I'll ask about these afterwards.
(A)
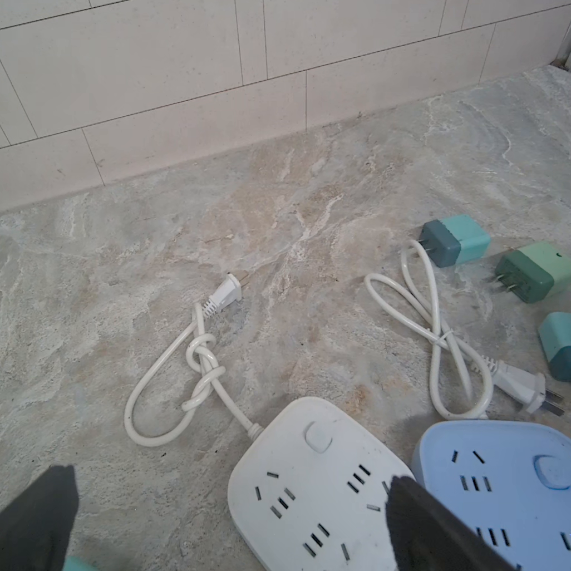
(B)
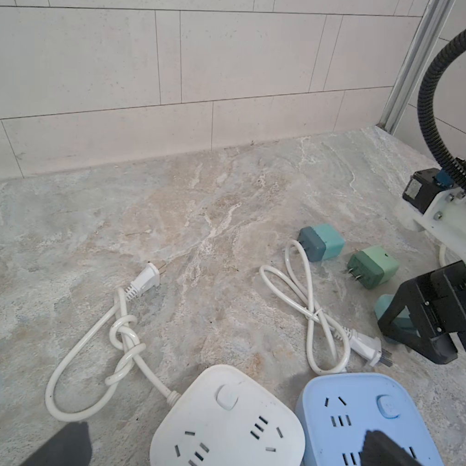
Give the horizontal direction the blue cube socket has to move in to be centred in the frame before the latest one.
Left.
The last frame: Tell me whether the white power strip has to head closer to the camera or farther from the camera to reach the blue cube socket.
Farther.
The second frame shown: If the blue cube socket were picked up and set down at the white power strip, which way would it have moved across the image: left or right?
Left.
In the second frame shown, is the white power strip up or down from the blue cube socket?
Down.
